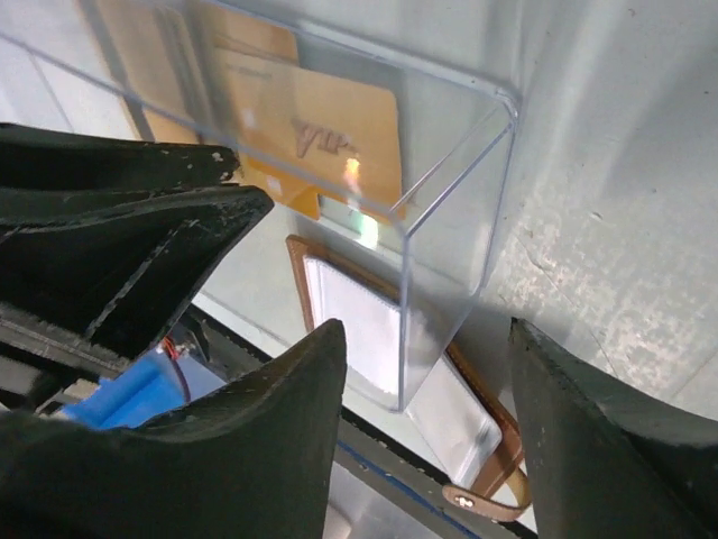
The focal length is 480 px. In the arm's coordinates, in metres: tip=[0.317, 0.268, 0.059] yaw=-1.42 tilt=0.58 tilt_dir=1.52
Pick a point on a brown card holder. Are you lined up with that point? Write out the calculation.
Brown card holder: pixel (502, 471)
Spot straight below the gripper: (498, 241)
Error right in the picture ≈ 0.030 m
Error up in the picture ≈ -0.095 m
Picture right, in the arm's axes = (cos(yaw), sin(yaw)) = (cos(-1.42), sin(-1.42)) = (0.150, -0.989)
Picture up, in the arm's axes = (-sin(yaw), cos(yaw)) = (0.989, 0.150)
Move = error right × picture right + error up × picture up = 0.030 × (0.150, -0.989) + (-0.095) × (0.989, 0.150) = (-0.089, -0.044) m
Goal = tip + move = (0.317, 0.268) + (-0.089, -0.044) = (0.228, 0.224) m
Length of the move = √((-0.089)² + (-0.044)²) = 0.099 m
Lined up (within 0.02 m)? 0.099 ≥ 0.02, so no
